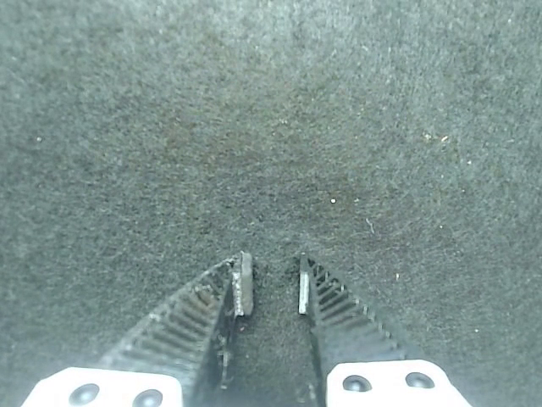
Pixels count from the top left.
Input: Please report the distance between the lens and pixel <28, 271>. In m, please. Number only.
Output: 0.123
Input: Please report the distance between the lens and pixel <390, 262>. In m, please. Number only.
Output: 0.132
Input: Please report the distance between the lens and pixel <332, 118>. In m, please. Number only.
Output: 0.123
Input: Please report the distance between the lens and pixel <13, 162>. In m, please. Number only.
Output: 0.117
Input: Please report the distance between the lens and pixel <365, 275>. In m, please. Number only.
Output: 0.132
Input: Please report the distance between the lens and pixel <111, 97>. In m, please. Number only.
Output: 0.114
